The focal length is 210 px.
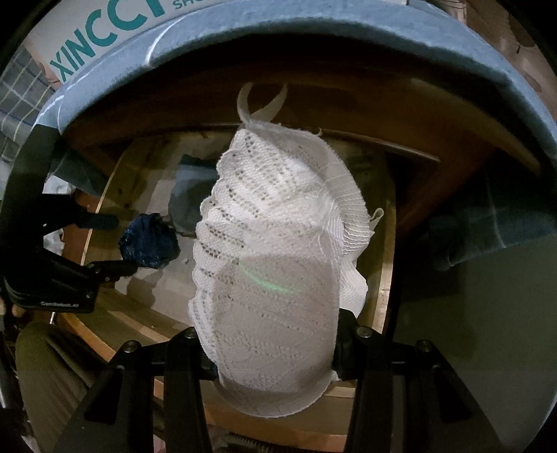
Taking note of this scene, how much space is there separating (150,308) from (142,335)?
85 mm

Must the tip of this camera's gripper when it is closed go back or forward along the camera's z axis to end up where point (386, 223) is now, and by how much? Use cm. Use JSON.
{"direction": "forward", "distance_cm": 4.4}

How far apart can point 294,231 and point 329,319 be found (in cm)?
3.5

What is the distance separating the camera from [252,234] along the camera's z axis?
78 mm

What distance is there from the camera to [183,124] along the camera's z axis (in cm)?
13.1

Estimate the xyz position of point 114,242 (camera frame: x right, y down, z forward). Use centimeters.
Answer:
(-25.0, 0.9, 25.7)

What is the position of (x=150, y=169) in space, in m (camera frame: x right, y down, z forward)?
(-0.212, -0.112, 0.300)

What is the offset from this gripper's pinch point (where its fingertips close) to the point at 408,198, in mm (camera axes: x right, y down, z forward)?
(121, -72, 42)

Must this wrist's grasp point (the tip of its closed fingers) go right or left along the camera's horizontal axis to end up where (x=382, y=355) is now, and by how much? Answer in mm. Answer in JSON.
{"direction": "right", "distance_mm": 38}

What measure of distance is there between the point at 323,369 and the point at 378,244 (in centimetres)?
14.3

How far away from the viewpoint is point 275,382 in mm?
65

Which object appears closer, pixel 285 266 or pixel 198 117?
pixel 285 266

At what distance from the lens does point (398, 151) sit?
0.111 metres

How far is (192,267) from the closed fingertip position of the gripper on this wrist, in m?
0.162

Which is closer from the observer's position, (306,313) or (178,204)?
(306,313)

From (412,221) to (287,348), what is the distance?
0.200 meters

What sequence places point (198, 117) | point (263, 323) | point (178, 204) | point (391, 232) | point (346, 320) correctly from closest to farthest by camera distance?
point (263, 323) → point (346, 320) → point (198, 117) → point (391, 232) → point (178, 204)

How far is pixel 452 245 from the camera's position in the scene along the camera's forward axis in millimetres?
145

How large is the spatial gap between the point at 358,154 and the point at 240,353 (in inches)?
11.01

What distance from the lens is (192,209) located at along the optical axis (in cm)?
23.4

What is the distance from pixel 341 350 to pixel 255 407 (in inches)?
1.66

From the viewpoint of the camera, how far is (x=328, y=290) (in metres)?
0.075

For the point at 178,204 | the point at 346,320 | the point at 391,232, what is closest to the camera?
the point at 346,320

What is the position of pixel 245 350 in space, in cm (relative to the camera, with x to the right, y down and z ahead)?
(-1.1, 3.9, 6.7)

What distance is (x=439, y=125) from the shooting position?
0.253 ft

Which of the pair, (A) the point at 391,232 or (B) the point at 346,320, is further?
(A) the point at 391,232

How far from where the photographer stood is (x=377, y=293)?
15.7cm
